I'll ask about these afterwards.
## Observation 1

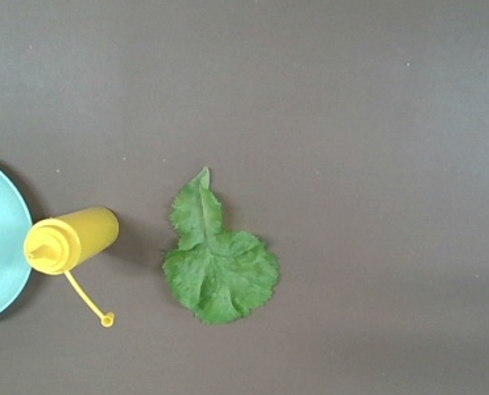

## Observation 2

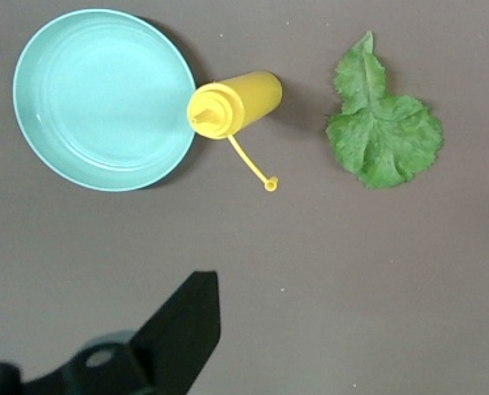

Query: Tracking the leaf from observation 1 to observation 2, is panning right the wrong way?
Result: no
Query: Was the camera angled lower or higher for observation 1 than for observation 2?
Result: higher
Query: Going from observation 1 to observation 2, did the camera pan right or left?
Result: left
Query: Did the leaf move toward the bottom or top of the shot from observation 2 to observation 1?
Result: bottom
